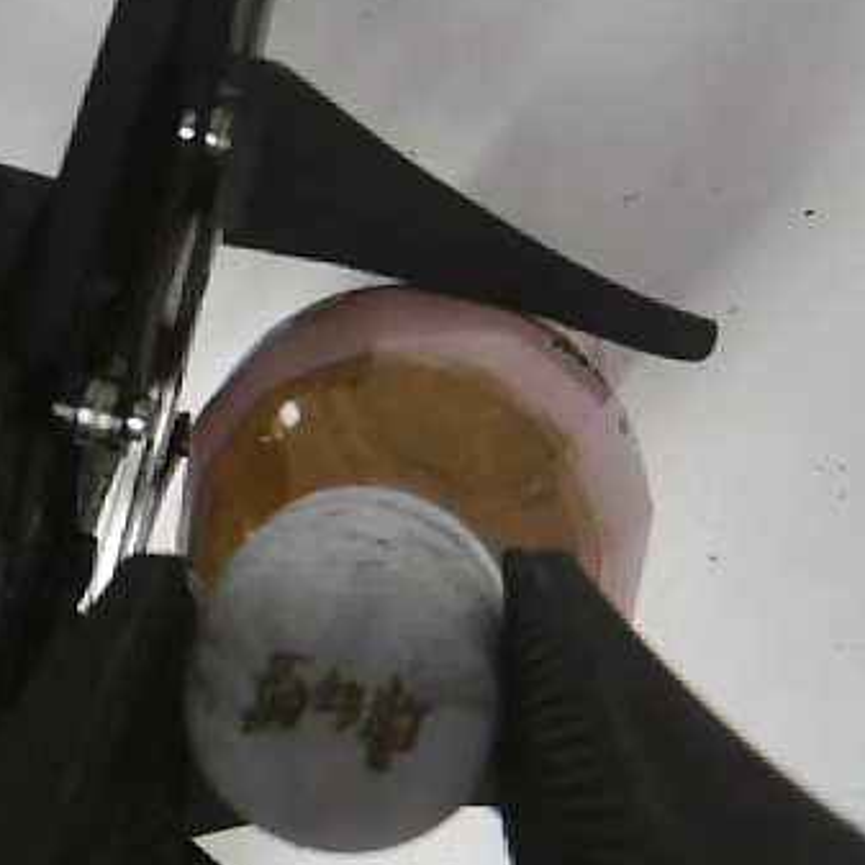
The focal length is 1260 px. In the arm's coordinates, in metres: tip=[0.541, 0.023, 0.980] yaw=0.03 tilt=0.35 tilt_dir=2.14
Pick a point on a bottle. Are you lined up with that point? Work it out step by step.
Bottle: at (422, 422)
Spot straight below the gripper: (350, 649)
Offset right in the picture ≈ 0.005 m
Offset up in the picture ≈ 0.018 m
Picture right, in the arm's axes = (cos(yaw), sin(yaw)) = (cos(0.03), sin(0.03)) = (1.000, 0.030)
Picture up, in the arm's axes = (-sin(yaw), cos(yaw)) = (-0.030, 1.000)
Move = offset right × picture right + offset up × picture up = 0.005 × (1.000, 0.030) + 0.018 × (-0.030, 1.000) = (0.004, 0.018) m
Target = tip + move = (0.541, 0.023) + (0.004, 0.018) = (0.545, 0.041) m
Length of the move = √(0.004² + 0.018²) = 0.018 m
Lined up (within 0.02 m)? 0.018 < 0.02, so yes
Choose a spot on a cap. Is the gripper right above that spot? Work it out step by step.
Cap: at (352, 704)
Spot straight below the gripper: (350, 649)
Offset right in the picture ≈ 0.003 m
Offset up in the picture ≈ 0.001 m
Picture right, in the arm's axes = (cos(yaw), sin(yaw)) = (cos(0.03), sin(0.03)) = (1.000, 0.030)
Picture up, in the arm's axes = (-sin(yaw), cos(yaw)) = (-0.030, 1.000)
Move = offset right × picture right + offset up × picture up = 0.003 × (1.000, 0.030) + 0.001 × (-0.030, 1.000) = (0.003, 0.001) m
Target = tip + move = (0.541, 0.023) + (0.003, 0.001) = (0.544, 0.024) m
Length of the move = √(0.003² + 0.001²) = 0.003 m
Lined up (within 0.02 m)? 0.003 < 0.02, so yes
